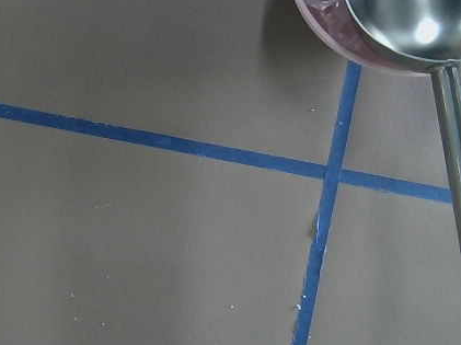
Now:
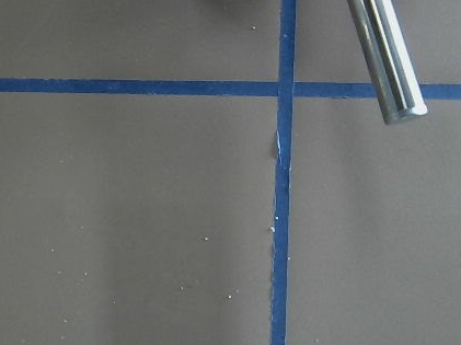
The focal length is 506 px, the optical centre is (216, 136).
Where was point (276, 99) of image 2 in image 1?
[322, 181]
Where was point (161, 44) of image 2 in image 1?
[219, 109]
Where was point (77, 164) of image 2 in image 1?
[112, 213]
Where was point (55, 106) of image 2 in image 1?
[99, 151]
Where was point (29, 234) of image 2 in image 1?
[49, 276]
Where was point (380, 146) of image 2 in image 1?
[412, 243]
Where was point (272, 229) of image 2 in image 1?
[298, 306]
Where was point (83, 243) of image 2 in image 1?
[106, 293]
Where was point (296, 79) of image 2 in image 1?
[344, 166]
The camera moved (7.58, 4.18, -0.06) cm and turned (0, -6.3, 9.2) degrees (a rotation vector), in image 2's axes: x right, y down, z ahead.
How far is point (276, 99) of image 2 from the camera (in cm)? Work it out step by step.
In image 1: (322, 181)
Lens distortion: small
Without the rotation = (322, 181) rotated by (0, 6.3, -9.2) degrees = (388, 160)
Parallax in x = 388 − 276 = 112 px
Pixels from centre = 388 − 216 = 172 px
Depth = (focal length × move right − pixels from centre × move ahead) / parallax = (506 × 7.58 − 172 × (-0.06)) / 112 = (3835.48 − (-10.32)) / 112 = 3845.8 / 112 = 34.3 cm
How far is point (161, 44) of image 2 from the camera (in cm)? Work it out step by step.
In image 1: (219, 109)
Lens distortion: small
Without the rotation = (219, 109) rotated by (0, 6.3, -9.2) degrees = (270, 104)
Parallax in x = 270 − 161 = 109 px
Pixels from centre = 270 − 216 = 54 px
Depth = (focal length × move right − pixels from centre × move ahead) / parallax = (506 × 7.58 − 54 × (-0.06)) / 109 = (3835.48 − (-3.24)) / 109 = 3838.72 / 109 = 35.2 cm
